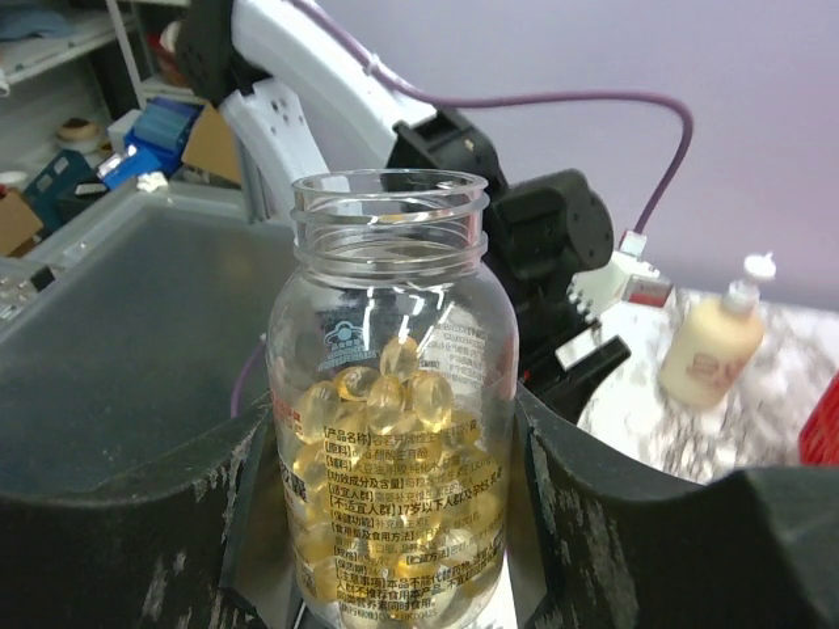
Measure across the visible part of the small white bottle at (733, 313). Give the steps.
Real span ≈ 18.9 cm
Opposite edges: (677, 398), (772, 256)
Span in the image = √((772 − 677)² + (398 − 256)²) = 171 px
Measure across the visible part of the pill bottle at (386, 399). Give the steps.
Real span ≈ 4.5 cm
Opposite edges: (273, 399), (511, 399)
Span in the image = 511 − 273 = 238 px
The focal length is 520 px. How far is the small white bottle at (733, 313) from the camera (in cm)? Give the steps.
Depth = focal length × real span ÷ span in the image = 520 × 18.9 ÷ 171 = 57.5 cm
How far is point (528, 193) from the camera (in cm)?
34.1
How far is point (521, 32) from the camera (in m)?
0.630
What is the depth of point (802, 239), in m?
0.722
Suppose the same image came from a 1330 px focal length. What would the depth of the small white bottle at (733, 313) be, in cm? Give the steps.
Depth = focal length × real span ÷ span in the image = 1330 × 18.9 ÷ 171 = 147.0 cm
